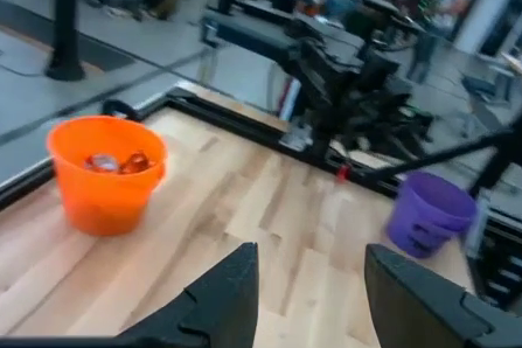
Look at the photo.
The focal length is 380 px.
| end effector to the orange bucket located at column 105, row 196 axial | 34.6 centimetres |
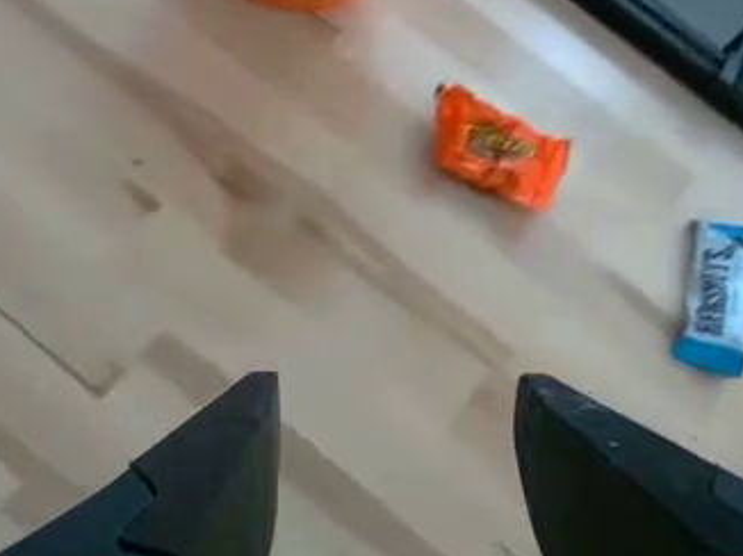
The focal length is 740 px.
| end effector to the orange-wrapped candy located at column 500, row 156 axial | 28.9 centimetres |
